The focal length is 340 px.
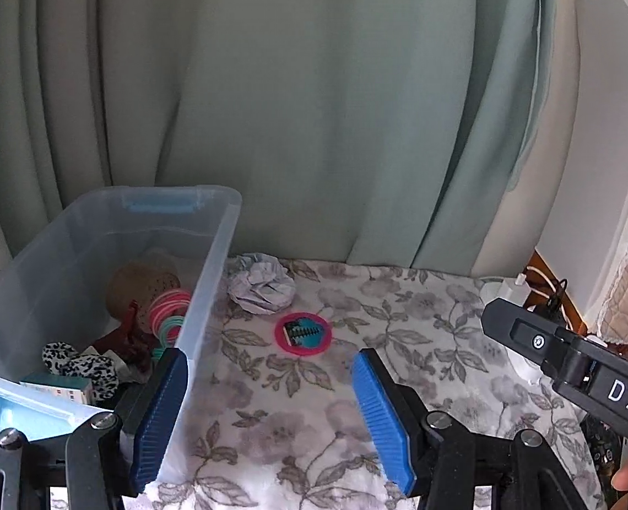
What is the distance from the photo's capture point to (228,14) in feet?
0.964

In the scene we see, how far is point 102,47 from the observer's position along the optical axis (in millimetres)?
301

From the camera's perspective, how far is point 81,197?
0.327 metres

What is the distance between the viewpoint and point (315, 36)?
0.324 meters

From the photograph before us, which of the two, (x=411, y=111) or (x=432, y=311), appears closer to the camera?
(x=411, y=111)

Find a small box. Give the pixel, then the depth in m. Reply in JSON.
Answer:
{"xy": [58, 388], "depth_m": 0.205}

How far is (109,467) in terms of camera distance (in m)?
0.053

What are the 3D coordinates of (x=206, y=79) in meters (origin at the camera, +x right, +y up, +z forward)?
(-0.118, 0.208, 0.342)

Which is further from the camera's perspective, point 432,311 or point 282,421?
point 432,311

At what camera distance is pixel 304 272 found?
51.5 centimetres

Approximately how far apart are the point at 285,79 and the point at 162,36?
0.527 ft

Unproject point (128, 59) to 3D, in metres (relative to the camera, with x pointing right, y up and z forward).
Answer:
(-0.217, 0.246, 0.317)

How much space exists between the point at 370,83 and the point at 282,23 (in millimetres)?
125

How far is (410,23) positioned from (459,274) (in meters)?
0.415

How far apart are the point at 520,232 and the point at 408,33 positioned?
1.252 ft

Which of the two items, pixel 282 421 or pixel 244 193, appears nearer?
pixel 282 421

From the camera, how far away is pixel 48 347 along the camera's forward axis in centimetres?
24.3

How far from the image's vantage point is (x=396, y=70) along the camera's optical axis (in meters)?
0.349
